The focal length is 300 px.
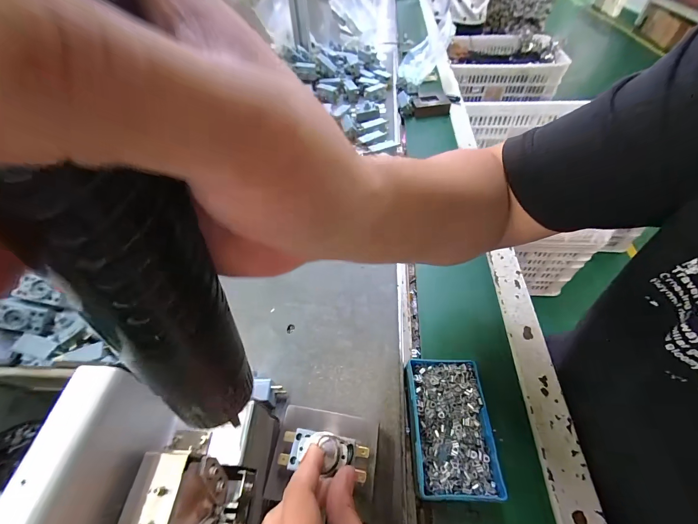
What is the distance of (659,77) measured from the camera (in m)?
0.185

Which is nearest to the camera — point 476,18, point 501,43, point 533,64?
point 533,64

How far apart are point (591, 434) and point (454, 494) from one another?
0.470 ft

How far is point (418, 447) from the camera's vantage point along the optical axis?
0.266 meters

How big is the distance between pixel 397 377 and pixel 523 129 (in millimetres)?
1060

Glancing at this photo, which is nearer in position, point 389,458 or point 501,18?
point 389,458

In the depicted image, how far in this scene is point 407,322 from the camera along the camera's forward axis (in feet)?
1.195

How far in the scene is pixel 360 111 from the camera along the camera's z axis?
0.582 m

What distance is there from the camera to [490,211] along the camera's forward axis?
22.5 cm

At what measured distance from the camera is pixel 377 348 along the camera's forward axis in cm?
31.5

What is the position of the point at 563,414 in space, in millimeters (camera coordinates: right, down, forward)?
(209, 149, 294)

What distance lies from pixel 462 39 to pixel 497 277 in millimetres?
1322

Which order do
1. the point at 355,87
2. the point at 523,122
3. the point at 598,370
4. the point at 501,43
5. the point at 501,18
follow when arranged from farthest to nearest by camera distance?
the point at 501,18, the point at 501,43, the point at 523,122, the point at 355,87, the point at 598,370

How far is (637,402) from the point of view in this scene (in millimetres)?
264

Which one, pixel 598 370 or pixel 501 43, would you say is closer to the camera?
pixel 598 370

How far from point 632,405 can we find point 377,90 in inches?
24.81

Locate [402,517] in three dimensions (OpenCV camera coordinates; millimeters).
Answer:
(45, 214, 253)

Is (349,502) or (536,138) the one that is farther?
(536,138)

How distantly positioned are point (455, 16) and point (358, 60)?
3.854 feet

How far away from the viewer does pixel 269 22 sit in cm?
85.0

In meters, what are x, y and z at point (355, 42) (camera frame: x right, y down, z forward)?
(0.016, -0.589, 0.813)

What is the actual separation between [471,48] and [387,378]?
59.44 inches

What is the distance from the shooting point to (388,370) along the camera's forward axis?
30.1 cm
